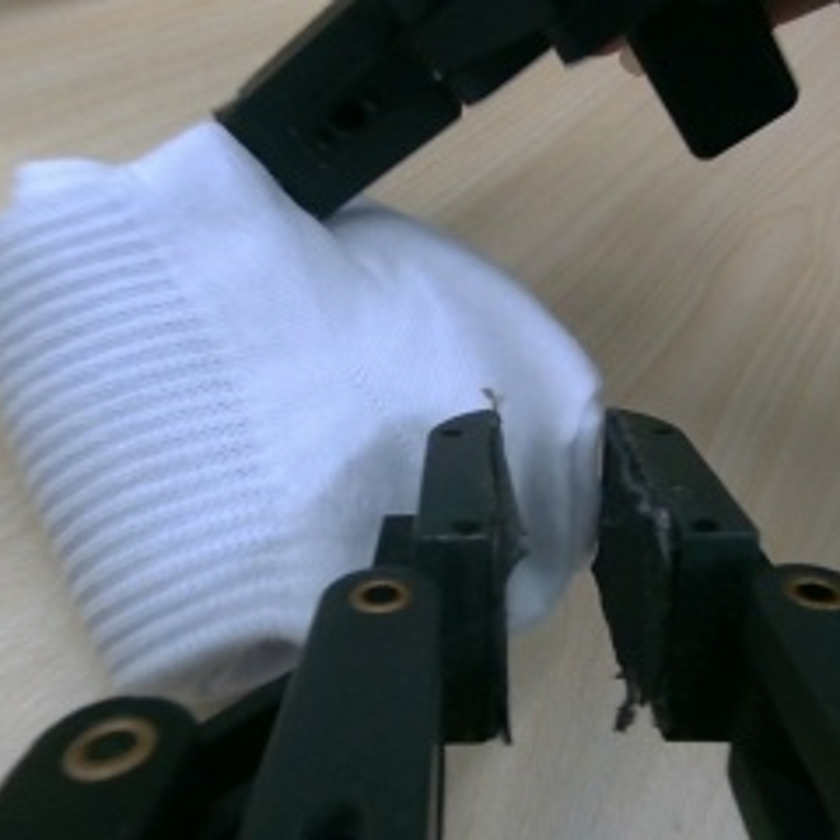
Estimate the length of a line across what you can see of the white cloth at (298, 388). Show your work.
True size ≈ 8.1 cm
Edge pixels: (18, 458), (558, 325)
Size in pixels = √((558 - 18)² + (458 - 325)²) = 556 px
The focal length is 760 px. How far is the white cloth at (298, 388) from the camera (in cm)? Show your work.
Depth = focal length · true size / size in pixels = 760 · 8.1 / 556 = 11.1 cm
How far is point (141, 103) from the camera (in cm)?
17.9
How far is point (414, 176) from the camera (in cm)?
20.0
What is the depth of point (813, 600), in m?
0.070
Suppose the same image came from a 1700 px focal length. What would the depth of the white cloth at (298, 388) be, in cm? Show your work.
Depth = focal length · true size / size in pixels = 1700 · 8.1 / 556 = 24.8 cm
